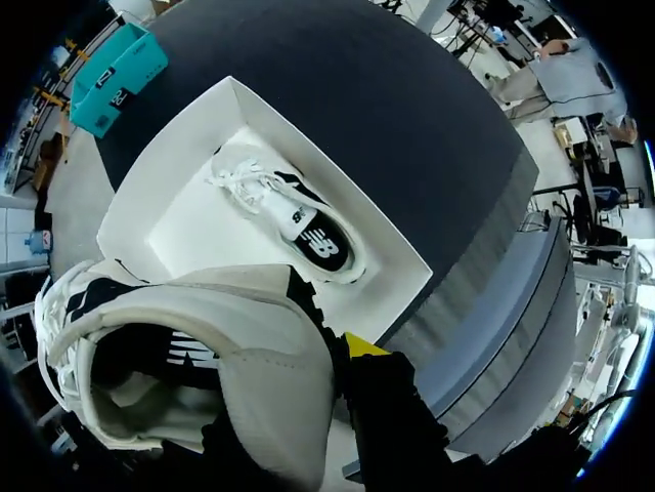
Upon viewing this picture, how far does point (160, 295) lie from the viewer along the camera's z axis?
2.57 inches

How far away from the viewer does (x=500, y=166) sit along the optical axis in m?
0.408

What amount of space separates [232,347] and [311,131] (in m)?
0.384

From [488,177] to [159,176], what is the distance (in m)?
0.686

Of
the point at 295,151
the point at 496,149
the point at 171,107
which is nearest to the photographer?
the point at 295,151

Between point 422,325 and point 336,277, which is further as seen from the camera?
point 422,325

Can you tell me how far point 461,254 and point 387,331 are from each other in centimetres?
22.4

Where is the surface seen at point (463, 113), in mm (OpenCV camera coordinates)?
(355, -357, 389)

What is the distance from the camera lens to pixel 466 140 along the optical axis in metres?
0.391

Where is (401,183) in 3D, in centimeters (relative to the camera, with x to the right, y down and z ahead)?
(14.3, -12.6, 37.5)

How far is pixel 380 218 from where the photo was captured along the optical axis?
0.793 ft

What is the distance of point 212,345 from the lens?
0.061 meters

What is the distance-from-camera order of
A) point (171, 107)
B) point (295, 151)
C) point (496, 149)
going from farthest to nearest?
point (496, 149) > point (171, 107) > point (295, 151)

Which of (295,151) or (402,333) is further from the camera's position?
(402,333)

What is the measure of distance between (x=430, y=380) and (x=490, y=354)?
9.18 inches

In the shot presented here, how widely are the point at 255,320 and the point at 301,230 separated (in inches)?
7.77

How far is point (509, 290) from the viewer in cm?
43.4

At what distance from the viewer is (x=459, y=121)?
1.271ft

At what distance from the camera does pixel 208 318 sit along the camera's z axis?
65 millimetres

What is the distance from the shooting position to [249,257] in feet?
1.141

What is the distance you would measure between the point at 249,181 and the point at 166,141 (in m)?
0.144

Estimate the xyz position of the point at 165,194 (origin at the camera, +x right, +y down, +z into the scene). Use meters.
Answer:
(-0.280, -0.100, 0.291)
